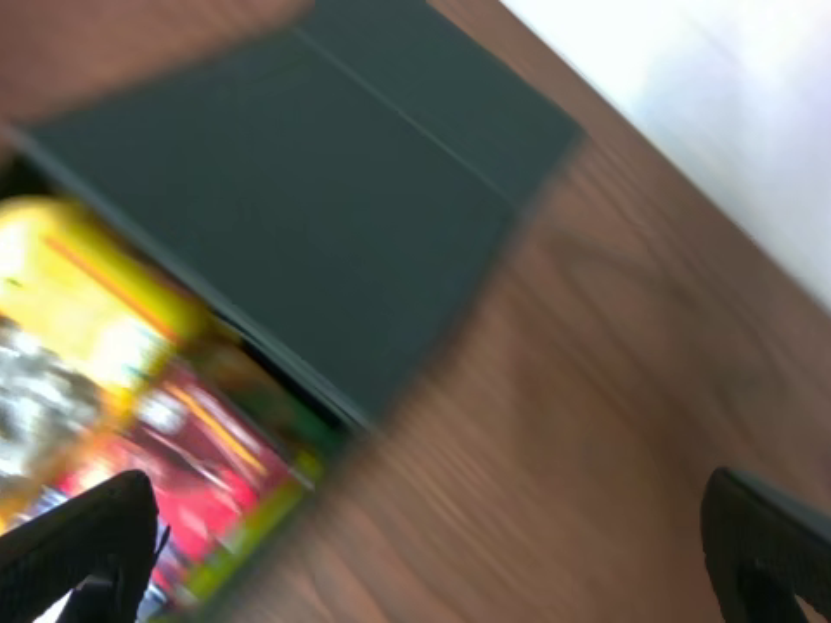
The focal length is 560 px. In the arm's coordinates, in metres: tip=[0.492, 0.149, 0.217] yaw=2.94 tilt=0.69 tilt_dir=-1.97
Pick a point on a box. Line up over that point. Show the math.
Box: at (315, 170)
Where the gripper would land: (355, 469)
Gap right in the image ~ -0.030 m
Gap up in the image ~ 0.156 m
Image right, in the arm's axes = (cos(yaw), sin(yaw)) = (cos(2.94), sin(2.94)) = (-0.980, 0.200)
Image up, in the arm's axes = (-sin(yaw), cos(yaw)) = (-0.200, -0.980)
Move = gap right * image right + gap up * image up = -0.030 * (-0.980, 0.200) + 0.156 * (-0.200, -0.980) = (-0.002, -0.159) m
Target = tip + move = (0.492, 0.149) + (-0.002, -0.159) = (0.490, -0.010) m
Distance to move = sqrt((-0.002)**2 + (-0.159)**2) = 0.159 m
Already lined up (within 0.02 m)? 0.159 >= 0.02, so no
